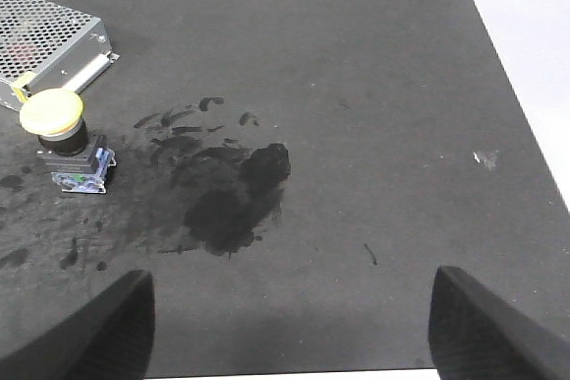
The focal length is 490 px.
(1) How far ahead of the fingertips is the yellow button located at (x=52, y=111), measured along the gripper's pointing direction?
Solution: 8.3 inches
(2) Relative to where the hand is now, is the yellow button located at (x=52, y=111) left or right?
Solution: Left
